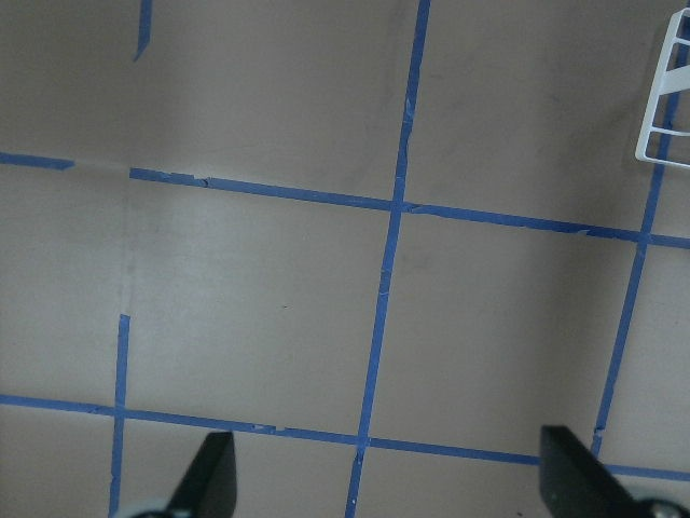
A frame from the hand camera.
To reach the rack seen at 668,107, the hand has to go right.
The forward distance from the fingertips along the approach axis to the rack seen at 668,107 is 0.31 meters.
